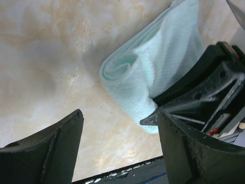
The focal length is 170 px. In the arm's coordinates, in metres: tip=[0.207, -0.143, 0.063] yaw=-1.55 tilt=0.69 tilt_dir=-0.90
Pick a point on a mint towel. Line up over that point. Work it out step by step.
Mint towel: pixel (158, 53)
Going straight down, the gripper lands at: (93, 90)
Error right in the picture: about 0.079 m
Error up in the picture: about 0.036 m
Picture right, in the arm's axes = (cos(yaw), sin(yaw)) = (cos(-1.55), sin(-1.55)) = (0.021, -1.000)
Picture up, in the arm's axes = (-sin(yaw), cos(yaw)) = (1.000, 0.021)
Move = error right * picture right + error up * picture up = 0.079 * (0.021, -1.000) + 0.036 * (1.000, 0.021) = (0.038, -0.078) m
Goal = tip + move = (0.207, -0.143) + (0.038, -0.078) = (0.245, -0.221) m
Length of the move = sqrt(0.038^2 + (-0.078)^2) = 0.087 m
Lined up already (within 0.02 m)? 0.087 >= 0.02, so no
